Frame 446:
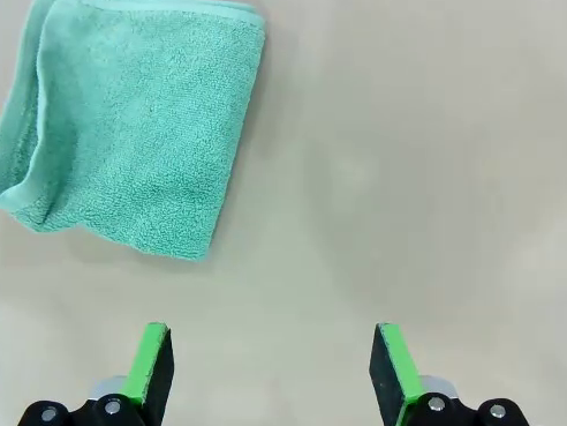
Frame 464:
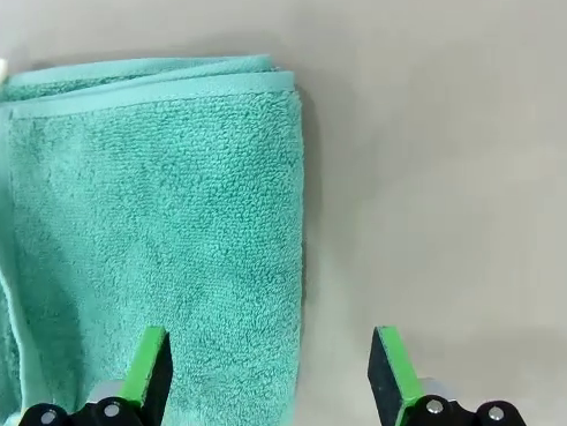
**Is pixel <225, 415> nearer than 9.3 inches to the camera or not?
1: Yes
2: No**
1

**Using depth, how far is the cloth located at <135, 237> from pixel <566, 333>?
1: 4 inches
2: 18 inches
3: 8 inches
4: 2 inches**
3

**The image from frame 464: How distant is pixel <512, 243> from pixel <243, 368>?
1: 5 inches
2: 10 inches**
1

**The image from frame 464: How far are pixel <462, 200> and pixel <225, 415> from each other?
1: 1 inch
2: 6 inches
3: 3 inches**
2

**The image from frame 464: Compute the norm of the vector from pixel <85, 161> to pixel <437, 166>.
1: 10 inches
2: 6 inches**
2

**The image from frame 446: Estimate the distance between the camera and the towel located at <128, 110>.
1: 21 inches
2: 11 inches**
2

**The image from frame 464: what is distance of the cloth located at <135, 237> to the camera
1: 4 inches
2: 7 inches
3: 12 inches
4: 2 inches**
2

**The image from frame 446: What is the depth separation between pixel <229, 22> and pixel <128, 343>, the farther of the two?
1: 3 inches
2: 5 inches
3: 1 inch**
1

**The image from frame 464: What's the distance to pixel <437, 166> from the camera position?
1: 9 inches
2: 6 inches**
2

